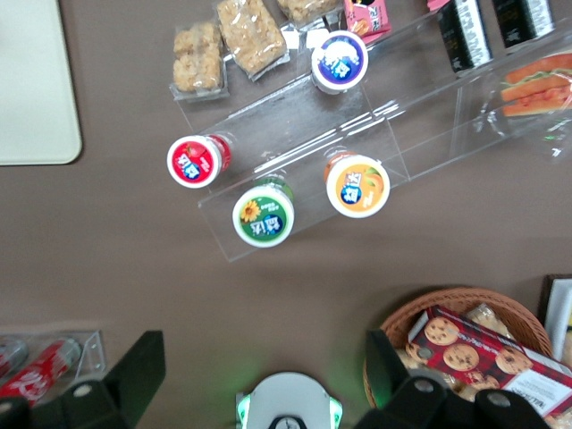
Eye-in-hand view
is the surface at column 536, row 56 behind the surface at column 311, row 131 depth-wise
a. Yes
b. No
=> b.
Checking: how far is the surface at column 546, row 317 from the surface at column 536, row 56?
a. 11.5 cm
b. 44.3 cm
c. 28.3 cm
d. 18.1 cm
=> b.
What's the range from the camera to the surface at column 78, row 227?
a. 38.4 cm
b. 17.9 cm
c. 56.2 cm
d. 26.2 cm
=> c.
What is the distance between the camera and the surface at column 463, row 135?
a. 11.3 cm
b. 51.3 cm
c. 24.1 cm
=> b.
